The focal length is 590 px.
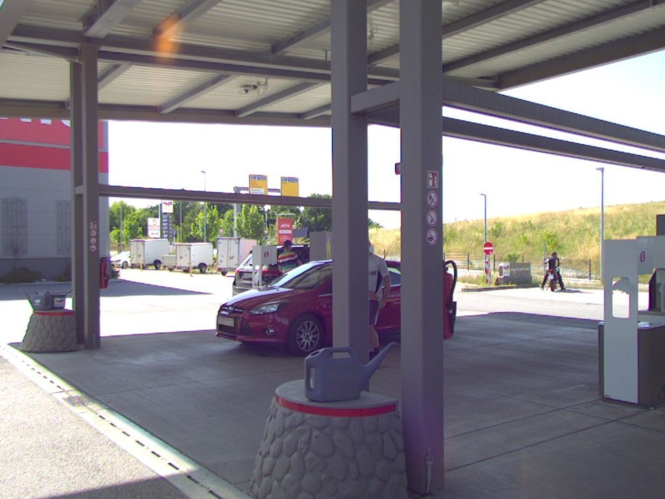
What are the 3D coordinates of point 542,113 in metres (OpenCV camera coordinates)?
(1.57, -0.98, 4.57)

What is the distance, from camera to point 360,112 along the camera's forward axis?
14.2 ft

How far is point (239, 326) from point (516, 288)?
19374 mm

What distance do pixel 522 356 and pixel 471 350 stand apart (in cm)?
79

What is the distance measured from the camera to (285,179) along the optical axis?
6454 cm

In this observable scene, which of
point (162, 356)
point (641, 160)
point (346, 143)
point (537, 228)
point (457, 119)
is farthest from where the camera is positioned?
point (537, 228)

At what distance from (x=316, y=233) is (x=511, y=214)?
58.0 m

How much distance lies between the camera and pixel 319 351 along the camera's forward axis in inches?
358

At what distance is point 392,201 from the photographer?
44.0 feet

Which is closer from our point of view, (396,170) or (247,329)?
(247,329)

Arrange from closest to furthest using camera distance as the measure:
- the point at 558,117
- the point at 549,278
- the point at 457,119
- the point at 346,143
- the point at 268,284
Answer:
the point at 346,143
the point at 558,117
the point at 457,119
the point at 268,284
the point at 549,278

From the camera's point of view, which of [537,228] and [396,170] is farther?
[537,228]

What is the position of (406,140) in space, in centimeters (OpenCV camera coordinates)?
(46, -66, 379)

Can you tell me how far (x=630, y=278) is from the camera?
6.23 m

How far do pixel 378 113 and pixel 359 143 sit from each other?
0.34 metres

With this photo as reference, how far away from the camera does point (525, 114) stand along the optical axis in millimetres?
4524

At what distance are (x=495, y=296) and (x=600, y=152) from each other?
53.4 ft

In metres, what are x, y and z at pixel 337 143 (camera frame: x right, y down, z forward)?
(0.03, -0.74, 4.32)

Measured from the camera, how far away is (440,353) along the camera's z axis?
30.6 ft

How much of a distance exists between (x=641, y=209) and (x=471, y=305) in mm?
47103

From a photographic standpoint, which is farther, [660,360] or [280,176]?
[280,176]

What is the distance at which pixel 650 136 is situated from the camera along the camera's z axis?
5.68m

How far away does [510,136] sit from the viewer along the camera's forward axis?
17.9ft
